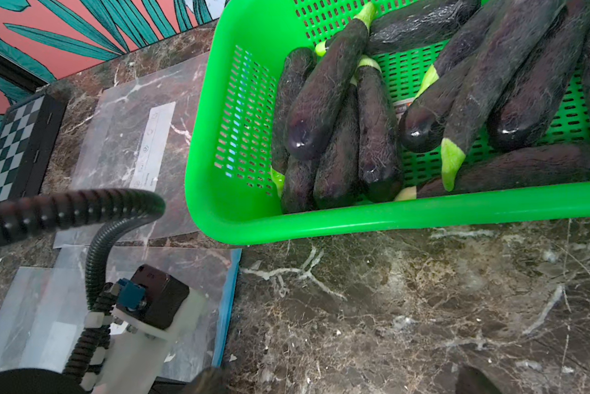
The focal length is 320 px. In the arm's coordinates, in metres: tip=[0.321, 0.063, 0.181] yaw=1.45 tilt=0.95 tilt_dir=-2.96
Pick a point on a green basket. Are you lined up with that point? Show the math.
Green basket: pixel (426, 217)
Going straight down, the gripper lands at: (422, 366)
Error right in the picture ≈ 0.024 m
Error up in the picture ≈ 0.072 m
Picture right, in the arm's axes = (cos(yaw), sin(yaw)) = (cos(1.45), sin(1.45)) = (0.121, 0.993)
Picture up, in the arm's axes = (-sin(yaw), cos(yaw)) = (-0.993, 0.121)
Move = error right × picture right + error up × picture up = 0.024 × (0.121, 0.993) + 0.072 × (-0.993, 0.121) = (-0.069, 0.033) m
New position = tip + move = (0.321, 0.063) + (-0.069, 0.033) = (0.252, 0.096) m
Distance to move = √((-0.069)² + 0.033²) = 0.076 m
Lined up (within 0.02 m)? 0.076 ≥ 0.02, so no
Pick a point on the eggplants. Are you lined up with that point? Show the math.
Eggplants: pixel (509, 57)
Going straight down, the gripper lands at: (422, 366)
Error right in the picture ≈ 0.091 m
Error up in the picture ≈ 0.191 m
Picture right, in the arm's axes = (cos(yaw), sin(yaw)) = (cos(1.45), sin(1.45)) = (0.121, 0.993)
Picture up, in the arm's axes = (-sin(yaw), cos(yaw)) = (-0.993, 0.121)
Move = error right × picture right + error up × picture up = 0.091 × (0.121, 0.993) + 0.191 × (-0.993, 0.121) = (-0.179, 0.113) m
New position = tip + move = (0.321, 0.063) + (-0.179, 0.113) = (0.142, 0.176) m
Distance to move = √((-0.179)² + 0.113²) = 0.212 m
Lined up (within 0.02 m)? 0.212 ≥ 0.02, so no
